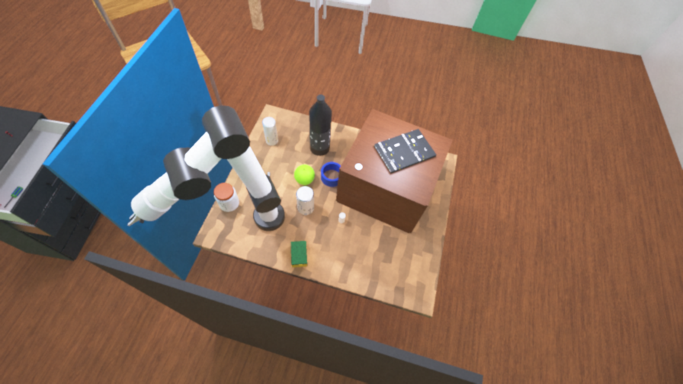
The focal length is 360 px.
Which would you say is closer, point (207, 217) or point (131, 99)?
point (131, 99)

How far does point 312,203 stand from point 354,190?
16.9 cm

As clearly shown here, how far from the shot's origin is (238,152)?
918 mm

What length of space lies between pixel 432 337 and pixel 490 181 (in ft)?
3.807

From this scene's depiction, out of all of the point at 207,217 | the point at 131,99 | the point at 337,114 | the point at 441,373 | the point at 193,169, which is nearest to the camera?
the point at 441,373

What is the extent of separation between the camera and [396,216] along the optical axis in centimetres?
134.5

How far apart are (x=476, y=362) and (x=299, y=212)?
134.7 cm

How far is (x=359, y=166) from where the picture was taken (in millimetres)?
1260

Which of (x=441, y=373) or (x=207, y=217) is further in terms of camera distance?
(x=207, y=217)

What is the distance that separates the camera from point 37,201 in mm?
1587

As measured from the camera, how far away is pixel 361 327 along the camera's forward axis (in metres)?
2.009

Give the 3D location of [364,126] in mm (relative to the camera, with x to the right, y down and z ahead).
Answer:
(87, -244, 1349)

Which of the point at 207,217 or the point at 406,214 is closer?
the point at 406,214

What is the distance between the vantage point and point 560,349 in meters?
2.019

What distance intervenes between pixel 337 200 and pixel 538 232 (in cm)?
161.4

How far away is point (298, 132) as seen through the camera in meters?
1.620

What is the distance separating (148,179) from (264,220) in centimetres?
53.6

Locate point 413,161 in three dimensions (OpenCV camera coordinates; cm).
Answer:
(25.5, -10.6, 127.3)

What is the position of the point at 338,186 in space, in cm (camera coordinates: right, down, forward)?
(-1.0, -2.2, 135.5)

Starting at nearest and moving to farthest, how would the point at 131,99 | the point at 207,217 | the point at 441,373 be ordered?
1. the point at 441,373
2. the point at 131,99
3. the point at 207,217

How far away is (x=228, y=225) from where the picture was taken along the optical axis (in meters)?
1.383

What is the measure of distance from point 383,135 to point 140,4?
1827mm

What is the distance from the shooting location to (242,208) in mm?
1421
